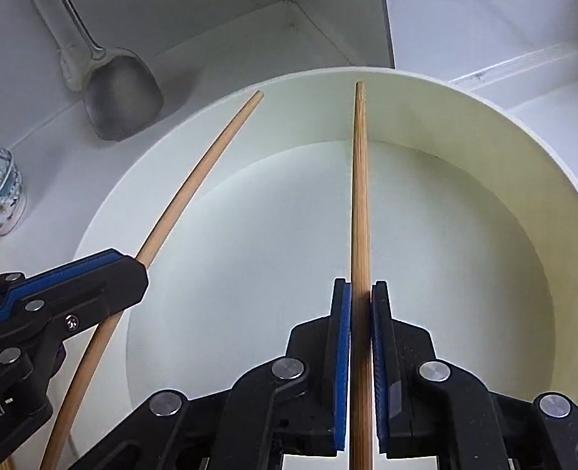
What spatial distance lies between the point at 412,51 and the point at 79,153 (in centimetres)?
41.1

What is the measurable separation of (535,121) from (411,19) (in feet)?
0.46

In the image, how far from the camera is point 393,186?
23.6 cm

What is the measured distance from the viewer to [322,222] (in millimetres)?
239

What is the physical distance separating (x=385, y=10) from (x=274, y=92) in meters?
0.09

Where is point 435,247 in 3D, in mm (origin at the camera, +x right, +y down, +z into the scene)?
(83, 8, 208)

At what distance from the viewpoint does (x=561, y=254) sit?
0.16 metres

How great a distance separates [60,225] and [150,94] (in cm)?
17.1

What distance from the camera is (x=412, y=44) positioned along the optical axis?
0.22 metres

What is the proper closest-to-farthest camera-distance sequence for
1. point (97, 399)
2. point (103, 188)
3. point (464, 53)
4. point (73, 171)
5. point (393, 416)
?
point (393, 416), point (97, 399), point (464, 53), point (103, 188), point (73, 171)

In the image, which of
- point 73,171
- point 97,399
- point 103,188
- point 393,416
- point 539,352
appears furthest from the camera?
point 73,171

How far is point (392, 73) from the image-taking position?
21.1cm

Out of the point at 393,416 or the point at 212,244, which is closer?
the point at 393,416

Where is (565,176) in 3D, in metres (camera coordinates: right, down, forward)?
(0.127, -0.026, 0.144)

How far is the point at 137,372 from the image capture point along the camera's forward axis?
0.741ft

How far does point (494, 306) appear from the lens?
0.590 ft

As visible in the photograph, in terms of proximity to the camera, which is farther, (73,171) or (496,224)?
(73,171)

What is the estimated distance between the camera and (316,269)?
0.22m

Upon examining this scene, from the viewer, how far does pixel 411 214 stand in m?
0.22

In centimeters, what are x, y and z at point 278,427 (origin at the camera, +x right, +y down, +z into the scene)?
(-0.3, 3.7, 6.8)

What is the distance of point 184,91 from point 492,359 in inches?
16.20

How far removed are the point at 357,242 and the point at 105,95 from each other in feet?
1.14

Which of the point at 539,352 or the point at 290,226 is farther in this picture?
the point at 290,226
